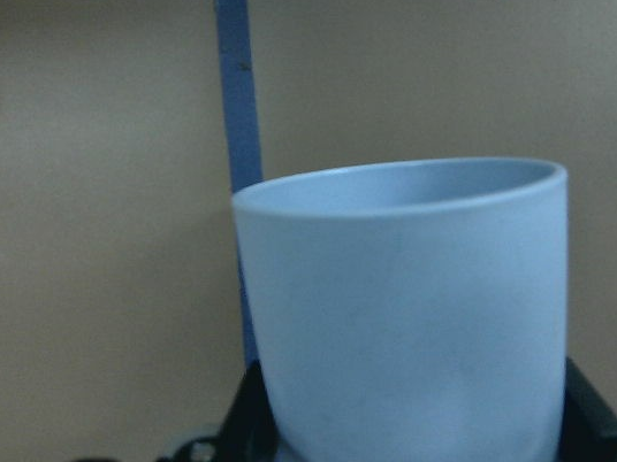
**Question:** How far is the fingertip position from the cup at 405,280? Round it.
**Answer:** about 7 cm

